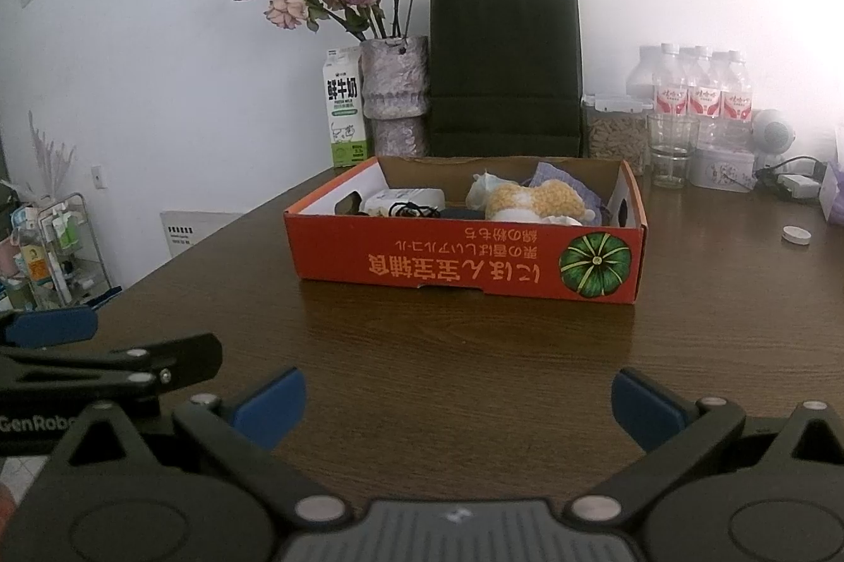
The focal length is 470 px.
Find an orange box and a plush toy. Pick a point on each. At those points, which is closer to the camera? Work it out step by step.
Orange box: at (594, 263), depth: about 37.4 cm
Plush toy: at (513, 204), depth: about 45.5 cm
Compare the depths: 37.4 < 45.5
Closer: orange box
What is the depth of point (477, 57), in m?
0.732
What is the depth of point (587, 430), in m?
0.263
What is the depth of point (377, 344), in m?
0.358
